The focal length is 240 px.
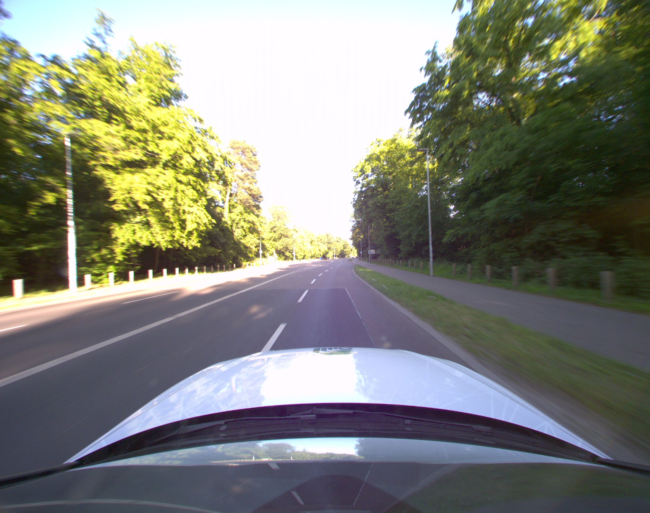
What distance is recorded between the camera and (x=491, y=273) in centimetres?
1286

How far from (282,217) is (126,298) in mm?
64701

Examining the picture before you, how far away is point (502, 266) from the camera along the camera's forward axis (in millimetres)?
13074

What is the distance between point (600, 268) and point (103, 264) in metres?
26.2

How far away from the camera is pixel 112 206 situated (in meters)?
17.4

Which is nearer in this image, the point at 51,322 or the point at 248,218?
the point at 51,322

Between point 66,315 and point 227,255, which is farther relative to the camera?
point 227,255

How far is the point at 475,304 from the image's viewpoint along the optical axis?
7.24 metres

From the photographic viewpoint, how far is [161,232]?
63.5ft

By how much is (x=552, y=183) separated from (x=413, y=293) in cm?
1472

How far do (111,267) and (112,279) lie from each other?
51.1 inches

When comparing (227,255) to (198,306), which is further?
(227,255)

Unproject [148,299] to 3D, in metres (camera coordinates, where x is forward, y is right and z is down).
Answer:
(9.46, -7.06, 1.70)

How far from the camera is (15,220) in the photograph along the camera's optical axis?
1189 cm

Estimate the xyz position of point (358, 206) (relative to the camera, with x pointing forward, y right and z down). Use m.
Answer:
(35.31, 4.24, -6.96)

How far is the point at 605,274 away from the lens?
6.65 meters

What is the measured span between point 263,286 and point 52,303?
783 cm

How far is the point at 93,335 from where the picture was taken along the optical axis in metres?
5.01

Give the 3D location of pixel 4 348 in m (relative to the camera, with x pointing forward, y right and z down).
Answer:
(4.31, -5.76, 1.64)

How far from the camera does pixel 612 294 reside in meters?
7.04

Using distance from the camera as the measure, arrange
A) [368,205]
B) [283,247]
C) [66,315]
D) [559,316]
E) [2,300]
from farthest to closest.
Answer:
[283,247]
[368,205]
[2,300]
[66,315]
[559,316]

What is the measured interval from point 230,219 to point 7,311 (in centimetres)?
3306

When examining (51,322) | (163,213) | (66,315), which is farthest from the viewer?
(163,213)
